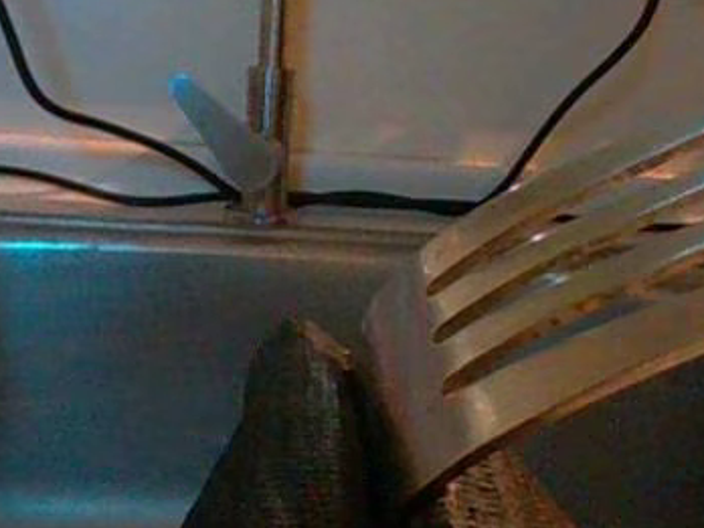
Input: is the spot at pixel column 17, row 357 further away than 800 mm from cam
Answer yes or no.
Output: No.
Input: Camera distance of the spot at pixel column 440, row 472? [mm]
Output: 67 mm or so.
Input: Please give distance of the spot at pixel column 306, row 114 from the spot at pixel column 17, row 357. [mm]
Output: Straight line: 226 mm.
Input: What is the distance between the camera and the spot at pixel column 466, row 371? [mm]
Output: That's 73 mm.
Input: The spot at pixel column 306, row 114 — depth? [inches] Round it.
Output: I'd estimate 20 in.
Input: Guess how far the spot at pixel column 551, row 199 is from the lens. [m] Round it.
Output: 0.10 m from the camera.
